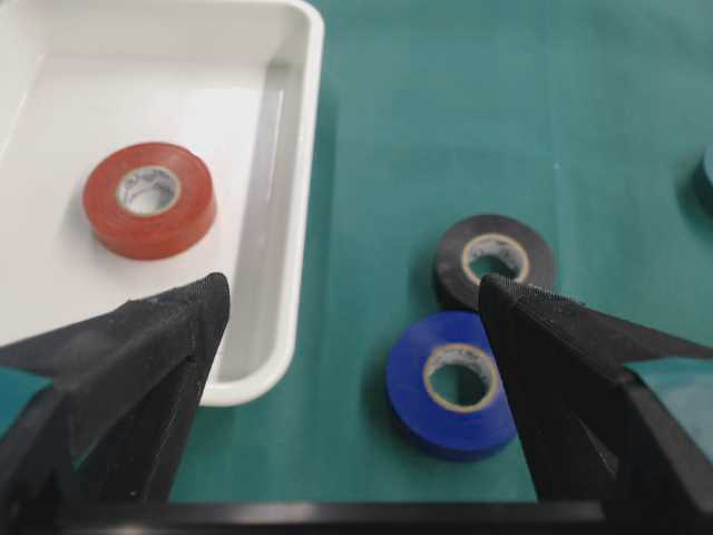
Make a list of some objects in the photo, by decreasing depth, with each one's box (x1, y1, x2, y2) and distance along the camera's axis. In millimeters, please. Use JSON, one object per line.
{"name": "white plastic tray", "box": [0, 0, 323, 406], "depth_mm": 496}
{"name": "red tape roll", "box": [84, 143, 216, 260], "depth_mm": 432}
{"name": "black tape roll", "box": [434, 214, 555, 311], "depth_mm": 405}
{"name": "blue tape roll", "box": [387, 312, 516, 460], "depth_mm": 343}

